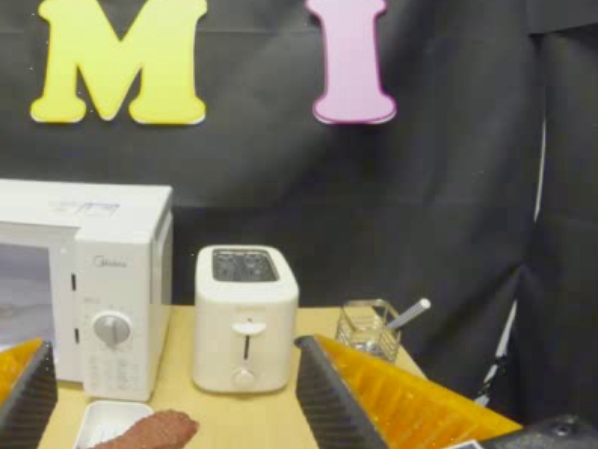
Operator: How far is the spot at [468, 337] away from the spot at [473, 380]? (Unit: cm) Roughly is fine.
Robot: 16 cm
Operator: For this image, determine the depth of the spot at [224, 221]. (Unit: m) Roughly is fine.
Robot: 0.96 m
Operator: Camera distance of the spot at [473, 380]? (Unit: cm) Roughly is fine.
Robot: 115 cm
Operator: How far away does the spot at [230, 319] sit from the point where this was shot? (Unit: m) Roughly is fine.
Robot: 0.57 m
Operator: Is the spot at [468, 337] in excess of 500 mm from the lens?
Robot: yes
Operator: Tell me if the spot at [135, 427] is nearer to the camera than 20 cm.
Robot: no
